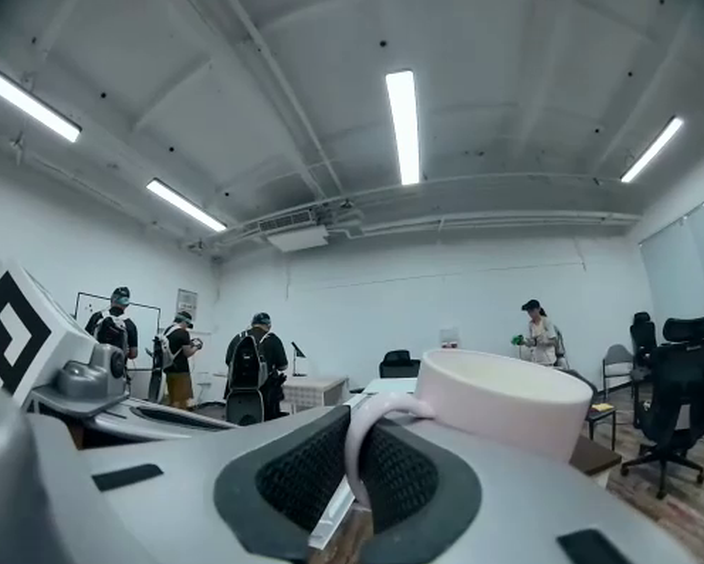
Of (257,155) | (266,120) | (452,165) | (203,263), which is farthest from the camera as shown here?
(203,263)

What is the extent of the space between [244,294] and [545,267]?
521.1 cm

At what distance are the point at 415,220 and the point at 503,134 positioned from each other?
180.3cm

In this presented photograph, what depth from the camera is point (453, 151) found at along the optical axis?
2.726 metres

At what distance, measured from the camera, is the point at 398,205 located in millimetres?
3259

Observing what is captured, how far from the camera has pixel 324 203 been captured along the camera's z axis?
10.302 feet

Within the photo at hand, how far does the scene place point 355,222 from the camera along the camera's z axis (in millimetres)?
3000

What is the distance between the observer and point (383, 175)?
302.9cm

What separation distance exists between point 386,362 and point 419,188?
245.8cm

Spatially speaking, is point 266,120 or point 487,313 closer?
point 266,120

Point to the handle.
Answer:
[358, 431]

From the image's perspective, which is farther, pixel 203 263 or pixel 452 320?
pixel 203 263

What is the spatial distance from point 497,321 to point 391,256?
184.7 centimetres

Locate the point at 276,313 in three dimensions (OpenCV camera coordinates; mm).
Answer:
(-1337, 532, 3638)

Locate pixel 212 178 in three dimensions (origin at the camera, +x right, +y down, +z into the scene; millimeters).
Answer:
(-1957, -1498, 2641)

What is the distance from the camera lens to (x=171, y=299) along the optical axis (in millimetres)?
3179

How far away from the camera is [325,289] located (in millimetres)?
3506

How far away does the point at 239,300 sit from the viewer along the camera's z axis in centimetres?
395.9
